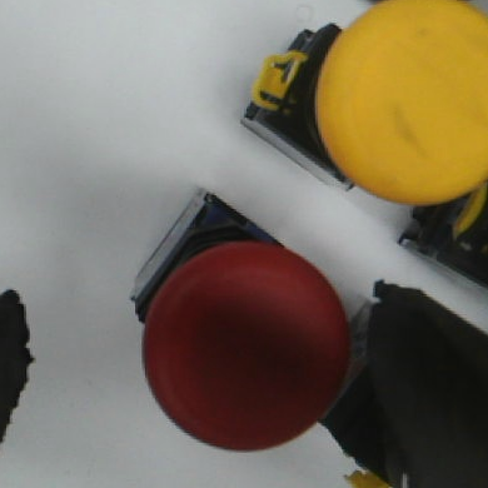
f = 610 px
(1) As the camera sees it, on which side, left or right, is the red button at (248, 333) free to be touched without a sideways swipe also catching the yellow button at (419, 91)?
(a) right
(b) left
Solution: (b) left
(2) After a quarter turn clockwise, is the red button at (248, 333) above or below the yellow button at (419, 91)?
(a) above
(b) below
Solution: (a) above
